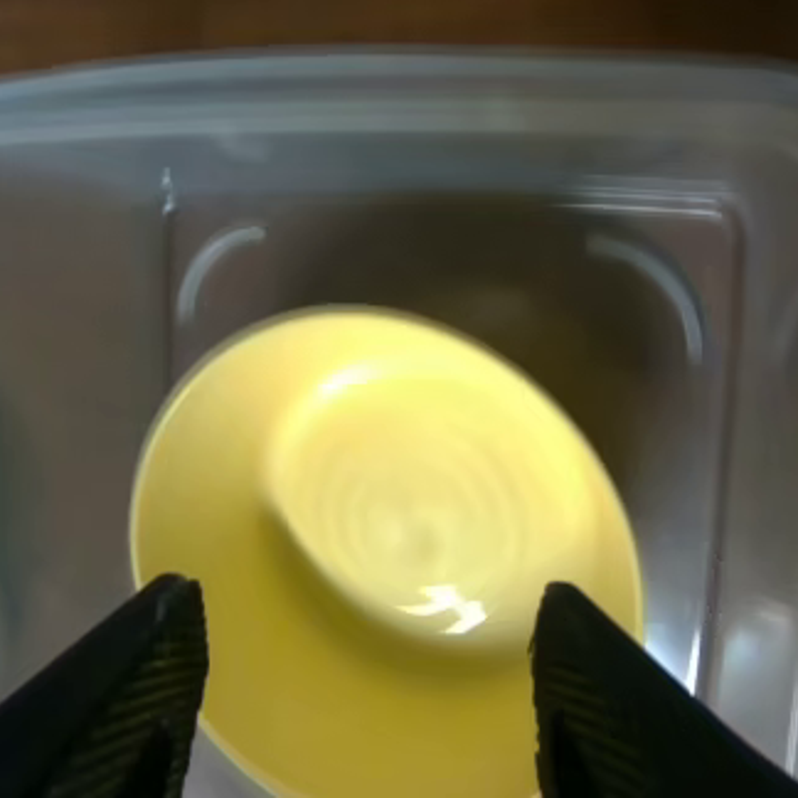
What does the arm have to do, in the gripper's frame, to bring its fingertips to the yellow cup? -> Move the gripper 0 mm right, 71 mm down and 70 mm forward.
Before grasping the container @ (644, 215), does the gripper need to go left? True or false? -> False
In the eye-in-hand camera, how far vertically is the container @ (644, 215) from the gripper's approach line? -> Looks like 23 mm up.
